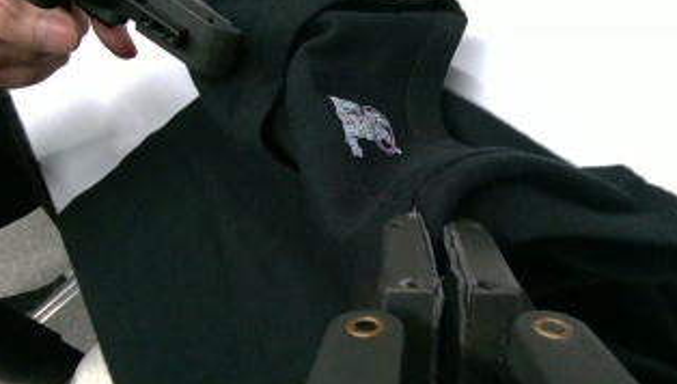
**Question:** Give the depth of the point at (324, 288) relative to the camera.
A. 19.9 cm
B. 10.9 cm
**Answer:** A

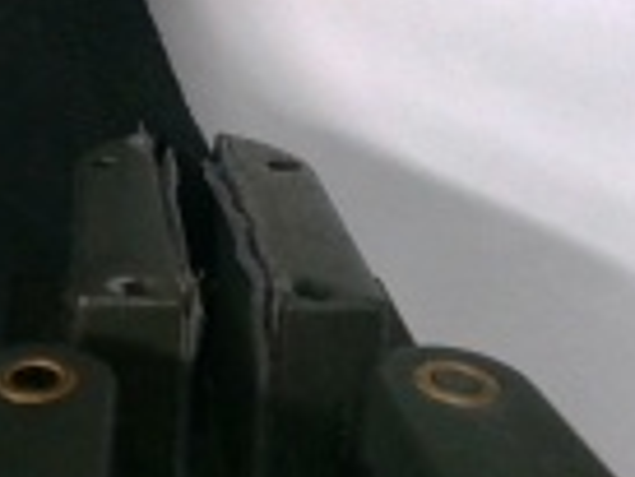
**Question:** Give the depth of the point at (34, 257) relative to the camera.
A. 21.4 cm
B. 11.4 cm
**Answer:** B

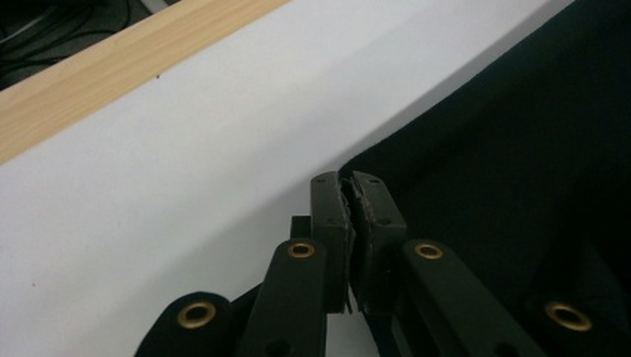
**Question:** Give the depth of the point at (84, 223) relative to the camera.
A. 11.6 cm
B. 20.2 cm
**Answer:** B

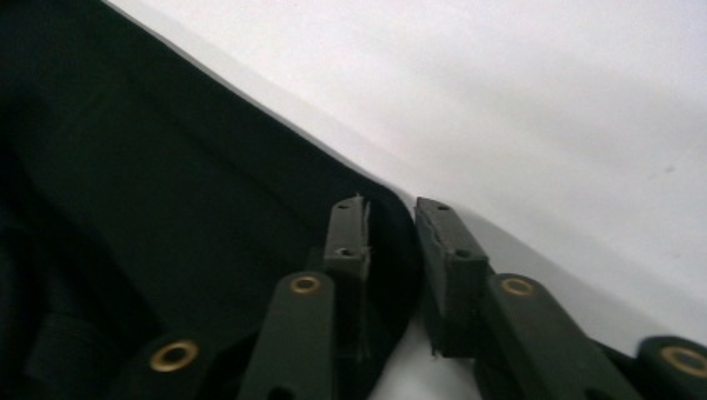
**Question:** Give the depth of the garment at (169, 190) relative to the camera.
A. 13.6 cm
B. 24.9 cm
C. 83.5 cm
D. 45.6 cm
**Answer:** A

